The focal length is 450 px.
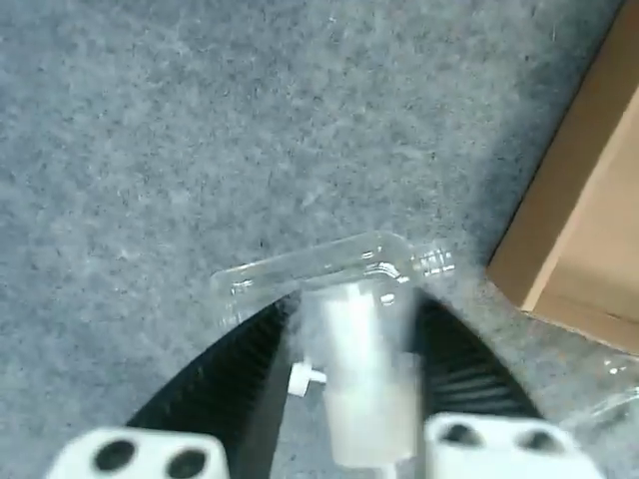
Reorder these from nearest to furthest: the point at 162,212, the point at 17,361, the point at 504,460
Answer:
the point at 504,460, the point at 162,212, the point at 17,361

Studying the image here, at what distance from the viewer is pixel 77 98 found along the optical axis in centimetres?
19.9

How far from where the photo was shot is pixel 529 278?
0.191m

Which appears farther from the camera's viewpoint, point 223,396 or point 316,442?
point 316,442

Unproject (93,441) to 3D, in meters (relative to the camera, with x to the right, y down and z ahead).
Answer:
(-0.038, 0.034, 0.075)

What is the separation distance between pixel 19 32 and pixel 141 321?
0.470 ft

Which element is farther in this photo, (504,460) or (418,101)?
(418,101)

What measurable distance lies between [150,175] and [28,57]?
0.069m

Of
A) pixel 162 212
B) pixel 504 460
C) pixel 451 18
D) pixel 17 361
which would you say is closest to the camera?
pixel 504 460

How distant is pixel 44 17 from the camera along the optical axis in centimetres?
18.8

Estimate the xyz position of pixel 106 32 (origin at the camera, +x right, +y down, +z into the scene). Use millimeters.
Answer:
(-90, -87, 191)

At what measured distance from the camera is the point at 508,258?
0.212 meters

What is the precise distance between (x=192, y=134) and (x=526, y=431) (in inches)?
7.00

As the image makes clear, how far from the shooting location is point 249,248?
0.225 m

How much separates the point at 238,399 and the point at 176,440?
0.058ft

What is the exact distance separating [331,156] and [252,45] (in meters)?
0.058

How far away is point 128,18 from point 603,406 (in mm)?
318

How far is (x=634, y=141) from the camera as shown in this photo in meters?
0.209

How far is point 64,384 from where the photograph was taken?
250mm

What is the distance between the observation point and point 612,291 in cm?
23.4

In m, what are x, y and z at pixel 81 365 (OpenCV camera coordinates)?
(-0.129, 0.069, 0.246)

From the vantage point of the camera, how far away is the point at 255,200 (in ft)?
0.709

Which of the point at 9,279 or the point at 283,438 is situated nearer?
the point at 9,279
